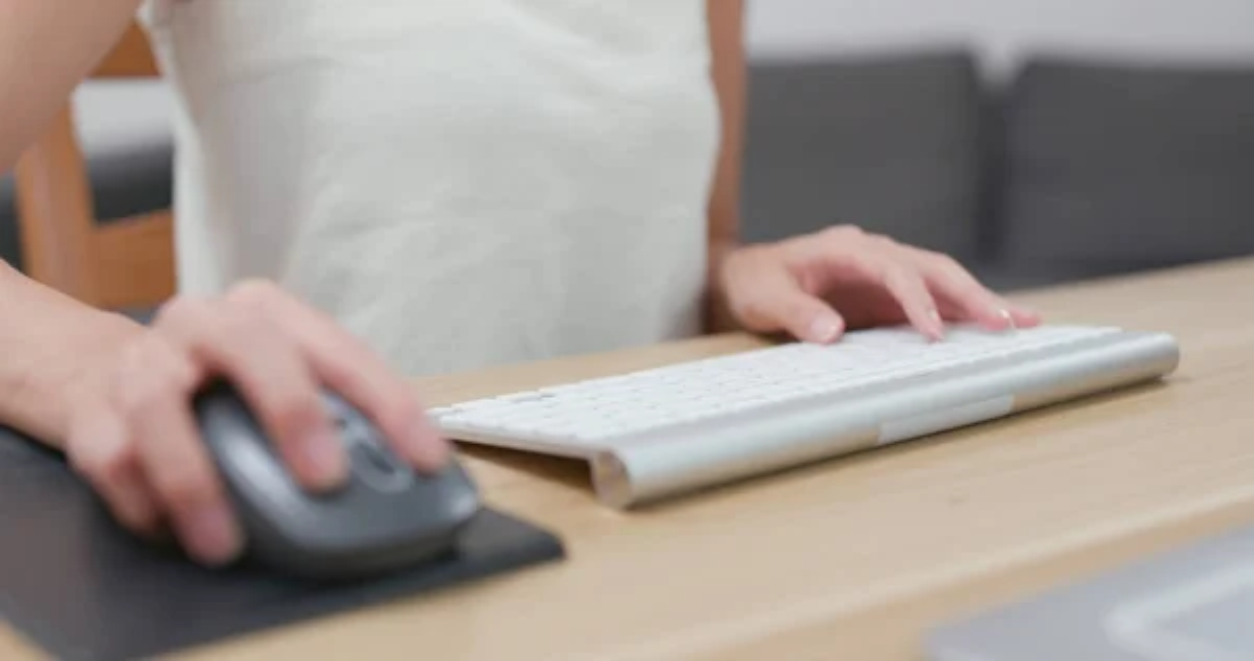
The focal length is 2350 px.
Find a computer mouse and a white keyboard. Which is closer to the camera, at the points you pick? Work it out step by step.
Computer mouse: pixel (343, 513), depth ≈ 73.2 cm
White keyboard: pixel (801, 402), depth ≈ 87.7 cm
Comparison: 73.2 < 87.7
Closer: computer mouse
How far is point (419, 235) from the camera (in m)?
1.27
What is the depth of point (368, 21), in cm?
126.5
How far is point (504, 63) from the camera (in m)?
1.29
